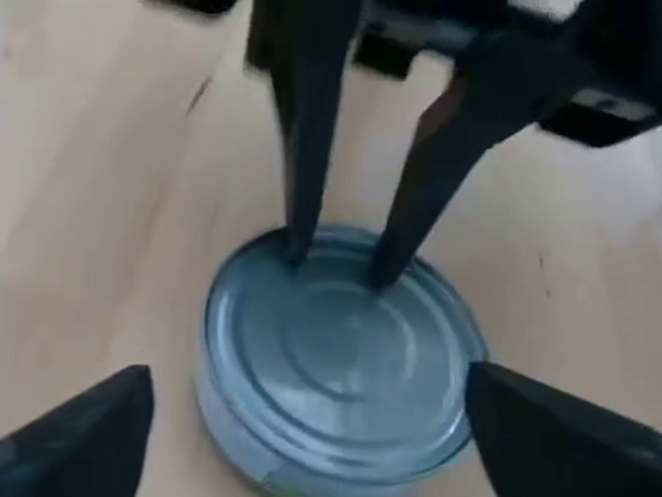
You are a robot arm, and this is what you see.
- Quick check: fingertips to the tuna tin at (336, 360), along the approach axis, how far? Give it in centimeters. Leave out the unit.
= 5
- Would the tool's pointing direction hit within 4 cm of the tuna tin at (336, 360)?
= Yes
